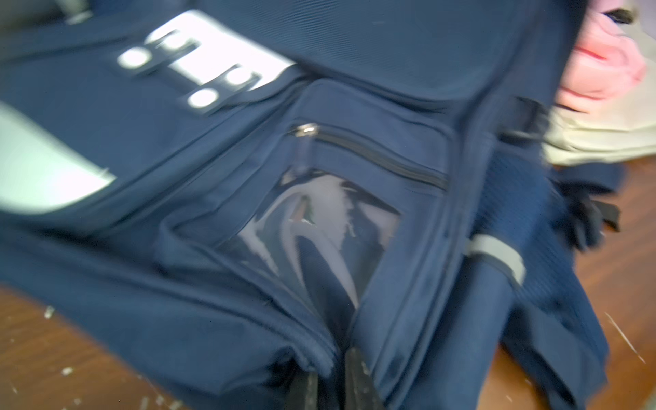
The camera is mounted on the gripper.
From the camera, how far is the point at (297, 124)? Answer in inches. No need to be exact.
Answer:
~5 inches
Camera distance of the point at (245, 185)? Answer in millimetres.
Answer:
~117 millimetres
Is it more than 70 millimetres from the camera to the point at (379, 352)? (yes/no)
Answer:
Yes
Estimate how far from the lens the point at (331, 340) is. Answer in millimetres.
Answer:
~86 millimetres
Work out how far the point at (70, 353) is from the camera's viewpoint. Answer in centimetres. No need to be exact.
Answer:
~11 centimetres
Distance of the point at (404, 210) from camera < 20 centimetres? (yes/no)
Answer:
Yes
